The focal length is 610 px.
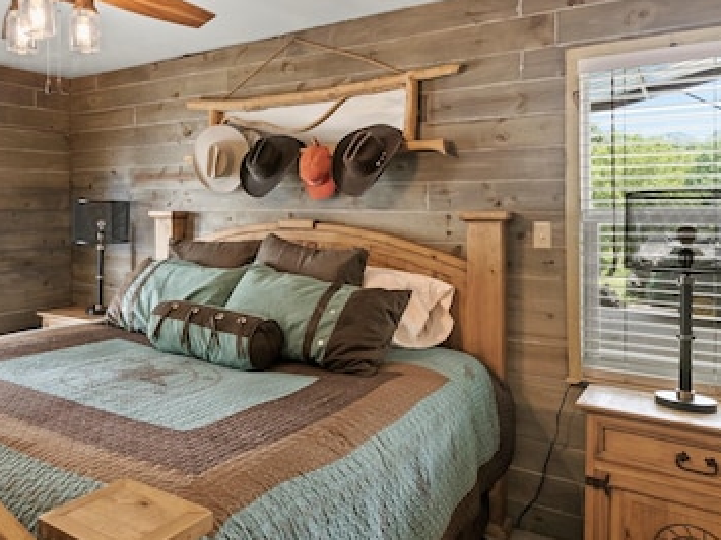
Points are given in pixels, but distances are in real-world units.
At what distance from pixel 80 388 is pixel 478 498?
4.84ft

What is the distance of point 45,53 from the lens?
137 inches

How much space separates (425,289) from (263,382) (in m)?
0.99

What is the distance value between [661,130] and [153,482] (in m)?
2.27

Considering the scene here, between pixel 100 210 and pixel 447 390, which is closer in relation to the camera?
pixel 447 390

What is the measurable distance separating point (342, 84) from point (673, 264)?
1.68 metres

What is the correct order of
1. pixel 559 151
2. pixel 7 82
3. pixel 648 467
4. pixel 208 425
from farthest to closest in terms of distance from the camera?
pixel 7 82
pixel 559 151
pixel 648 467
pixel 208 425

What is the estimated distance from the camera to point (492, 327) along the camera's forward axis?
9.12ft

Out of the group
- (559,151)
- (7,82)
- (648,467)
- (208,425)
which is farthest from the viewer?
(7,82)

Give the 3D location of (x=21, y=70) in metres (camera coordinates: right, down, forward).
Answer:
(-2.31, -1.37, 3.78)

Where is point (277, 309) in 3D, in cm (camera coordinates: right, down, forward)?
(-34, 15, 242)

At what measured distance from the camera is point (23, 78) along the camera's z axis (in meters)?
3.80

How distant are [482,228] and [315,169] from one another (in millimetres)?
856

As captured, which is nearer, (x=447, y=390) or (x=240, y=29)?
(x=447, y=390)

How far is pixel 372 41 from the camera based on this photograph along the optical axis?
3046 mm

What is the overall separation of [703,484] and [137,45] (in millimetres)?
3305

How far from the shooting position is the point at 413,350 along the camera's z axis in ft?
8.94

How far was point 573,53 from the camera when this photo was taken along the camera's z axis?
2.65 metres

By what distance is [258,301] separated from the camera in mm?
2468

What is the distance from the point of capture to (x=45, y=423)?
155 centimetres

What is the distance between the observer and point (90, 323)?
9.55ft

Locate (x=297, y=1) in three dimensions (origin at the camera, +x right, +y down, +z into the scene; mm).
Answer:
(-300, -1254, 2778)
